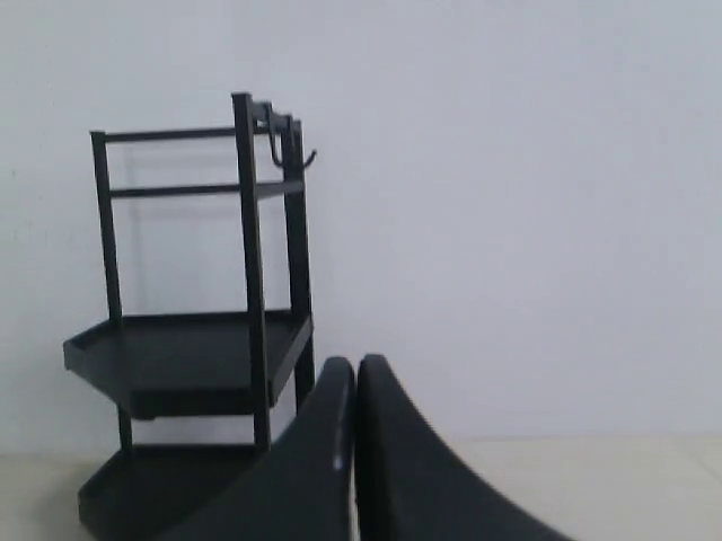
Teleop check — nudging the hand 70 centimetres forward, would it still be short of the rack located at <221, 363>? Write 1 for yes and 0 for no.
0
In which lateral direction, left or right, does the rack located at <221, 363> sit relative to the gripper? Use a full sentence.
The side of the gripper that the rack located at <221, 363> is on is the left.
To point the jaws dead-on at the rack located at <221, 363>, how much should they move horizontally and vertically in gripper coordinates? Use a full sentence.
The alignment correction needed for the rack located at <221, 363> in the gripper's frame is 11.3 centimetres left and 18.5 centimetres down.
